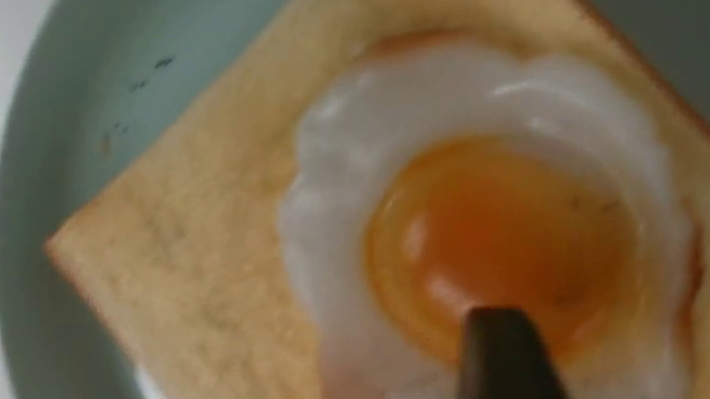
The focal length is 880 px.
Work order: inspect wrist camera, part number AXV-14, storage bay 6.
1. Judging from the image, how far is the surface at <561, 199> from the orange-yolked white fried egg at <490, 243>? Report lengths in centimeters. Leave out the unit.
1.3
2. Let me know the depth of the surface at <437, 326>. Report lengths in centimeters. Leave out the unit.
15.1
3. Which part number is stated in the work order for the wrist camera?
The part number stated for the wrist camera is AXV-14.
4. I wonder if the orange-yolked white fried egg at <490, 243> is further away from the camera than the surface at <112, 93>.
no
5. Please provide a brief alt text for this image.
Blurred close-up of egg on toast
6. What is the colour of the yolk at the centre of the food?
Deep orange
7. How far is the surface at <14, 10> from the surface at <112, 93>? Report lengths in centimeters. Leave out the unit.
3.7
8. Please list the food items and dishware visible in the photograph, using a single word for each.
Egg, bread, plate
